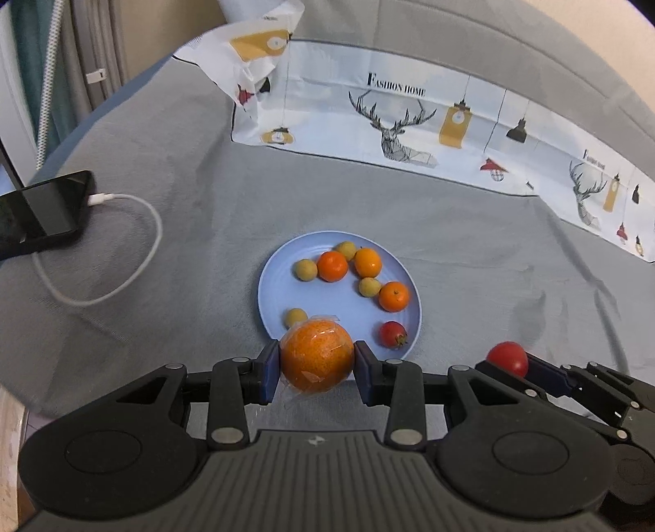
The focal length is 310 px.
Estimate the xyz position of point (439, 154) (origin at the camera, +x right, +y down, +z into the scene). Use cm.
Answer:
(25.8, -25.7, 58.5)

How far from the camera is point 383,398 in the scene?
0.315ft

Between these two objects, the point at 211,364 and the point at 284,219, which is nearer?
the point at 211,364

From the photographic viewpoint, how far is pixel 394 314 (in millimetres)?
364

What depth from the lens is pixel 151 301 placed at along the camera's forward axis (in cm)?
26.0

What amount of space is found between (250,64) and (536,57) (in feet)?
2.002

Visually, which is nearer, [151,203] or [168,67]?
[151,203]

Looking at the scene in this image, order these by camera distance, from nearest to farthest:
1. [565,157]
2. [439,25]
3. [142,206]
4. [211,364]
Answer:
[142,206], [211,364], [439,25], [565,157]

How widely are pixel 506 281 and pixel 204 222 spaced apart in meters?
0.464

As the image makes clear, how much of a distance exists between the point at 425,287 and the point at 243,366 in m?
0.351

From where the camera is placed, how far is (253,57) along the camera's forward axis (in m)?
0.441

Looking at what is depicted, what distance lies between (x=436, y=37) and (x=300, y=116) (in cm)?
33.5

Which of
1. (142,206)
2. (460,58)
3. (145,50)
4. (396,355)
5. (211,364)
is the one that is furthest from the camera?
(145,50)

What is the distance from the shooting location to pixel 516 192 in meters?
0.556

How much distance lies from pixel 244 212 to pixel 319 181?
0.140 meters

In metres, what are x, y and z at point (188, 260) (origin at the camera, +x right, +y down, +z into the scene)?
(-0.151, -0.015, 0.329)

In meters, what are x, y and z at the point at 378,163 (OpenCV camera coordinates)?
(0.111, -0.207, 0.536)

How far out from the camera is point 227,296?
34.8 centimetres

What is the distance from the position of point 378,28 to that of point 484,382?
2.042 ft

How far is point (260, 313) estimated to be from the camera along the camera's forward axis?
31.6 centimetres

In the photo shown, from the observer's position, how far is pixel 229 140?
0.452 metres

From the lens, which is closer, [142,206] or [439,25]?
[142,206]

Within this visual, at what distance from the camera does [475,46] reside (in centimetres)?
43.0
